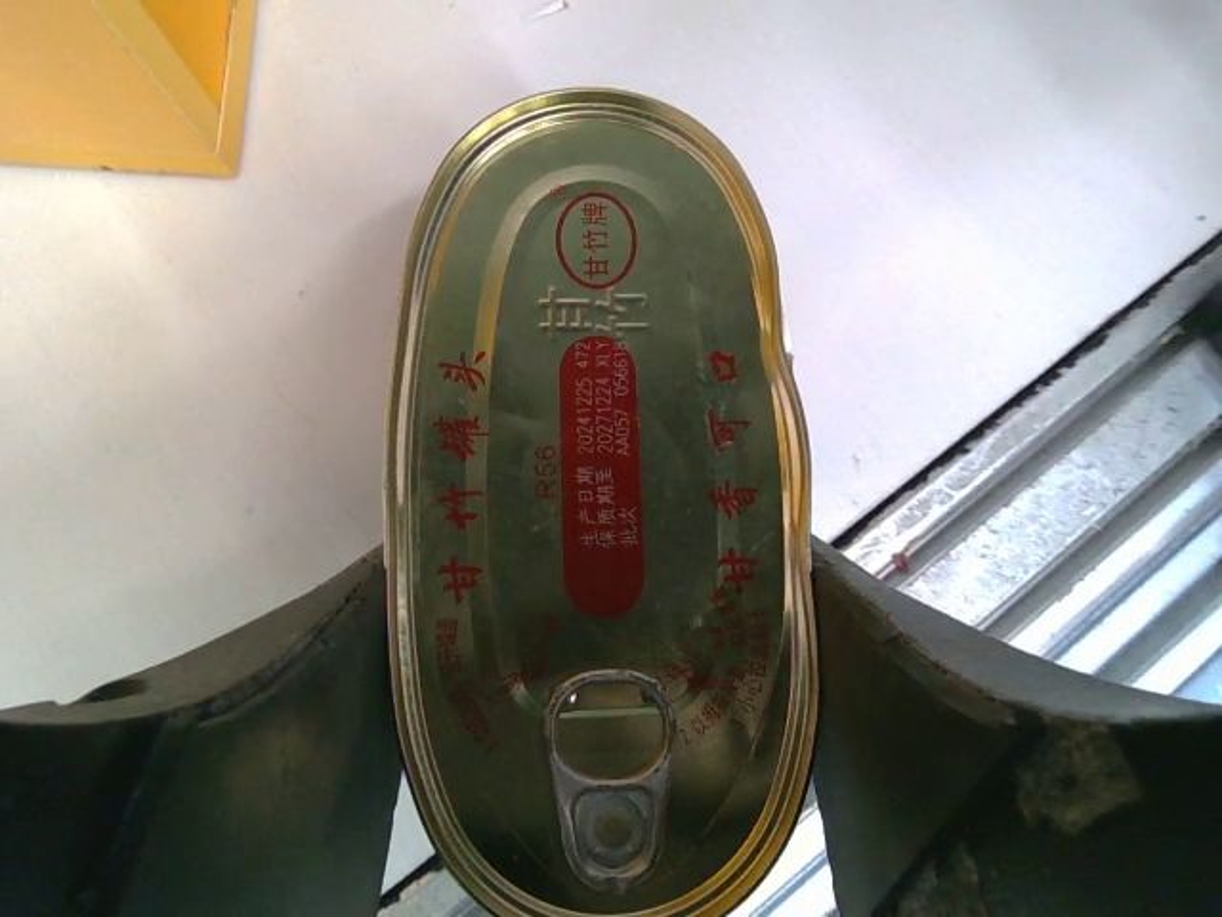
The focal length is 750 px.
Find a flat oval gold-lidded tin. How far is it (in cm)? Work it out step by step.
Position in the image: (596, 553)
Opposite edges: (388, 511), (808, 496)
Apparent size = √((808 − 388)² + (511 − 496)²) = 420 px
Physical size ≈ 7.1 cm
Depth = focal length × physical size / apparent size = 750 × 7.1 / 420 = 12.7 cm
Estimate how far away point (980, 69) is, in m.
0.235
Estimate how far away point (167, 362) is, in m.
0.200
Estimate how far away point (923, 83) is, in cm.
23.2
